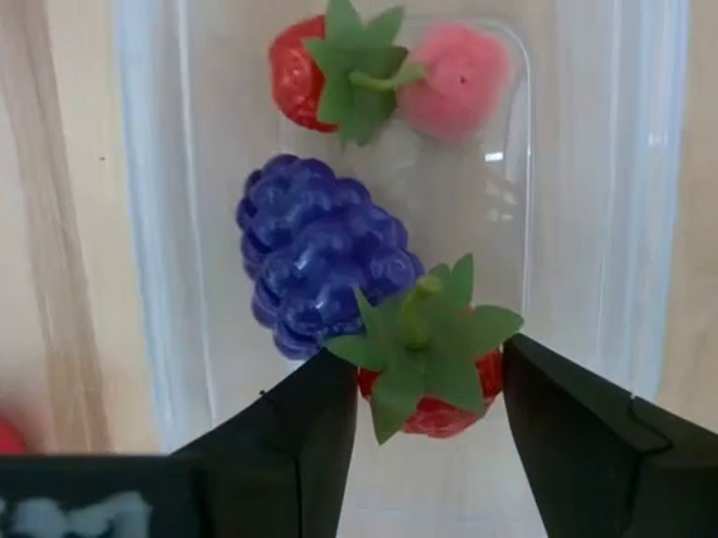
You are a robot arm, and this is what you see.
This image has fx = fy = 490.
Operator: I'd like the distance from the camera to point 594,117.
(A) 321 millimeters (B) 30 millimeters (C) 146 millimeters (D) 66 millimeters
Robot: (C) 146 millimeters
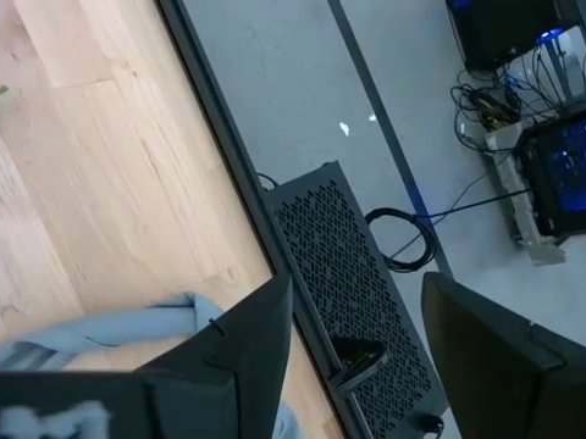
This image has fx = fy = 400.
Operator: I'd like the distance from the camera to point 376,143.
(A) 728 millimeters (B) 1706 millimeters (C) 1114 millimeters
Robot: (B) 1706 millimeters
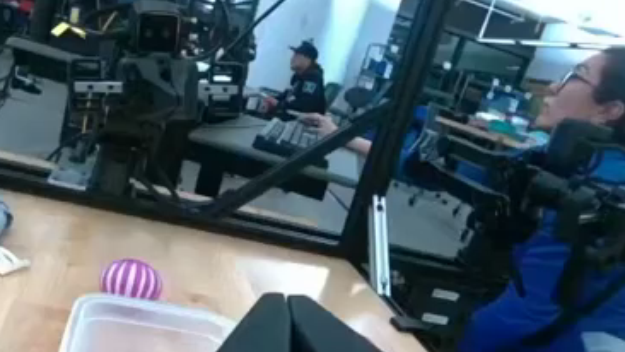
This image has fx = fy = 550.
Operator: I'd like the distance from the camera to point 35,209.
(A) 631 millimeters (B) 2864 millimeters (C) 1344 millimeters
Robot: (A) 631 millimeters
